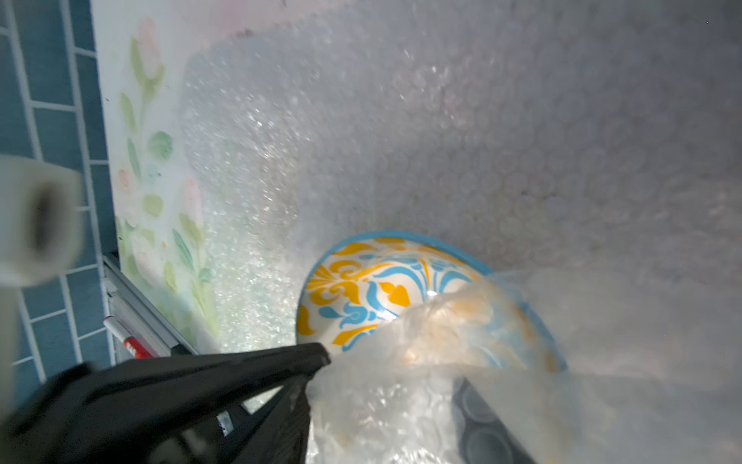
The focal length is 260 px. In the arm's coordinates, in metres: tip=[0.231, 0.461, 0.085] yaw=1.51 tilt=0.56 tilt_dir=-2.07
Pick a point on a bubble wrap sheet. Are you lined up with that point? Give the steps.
Bubble wrap sheet: pixel (529, 131)
Where the gripper would land: (430, 305)
Gap right in the picture ≈ 0.039 m
Gap up in the picture ≈ 0.088 m
Picture right, in the arm's axes = (cos(yaw), sin(yaw)) = (cos(1.51), sin(1.51)) = (0.061, 0.998)
Picture up, in the arm's axes = (-sin(yaw), cos(yaw)) = (-0.998, 0.061)
Move = gap right · picture right + gap up · picture up = 0.039 · (0.061, 0.998) + 0.088 · (-0.998, 0.061) = (-0.085, 0.044) m
New position = tip + move = (0.231, 0.461) + (-0.085, 0.044) = (0.146, 0.505) m
Length of the move = √((-0.085)² + 0.044²) = 0.096 m
Lined up (within 0.02 m)? 0.096 ≥ 0.02, so no
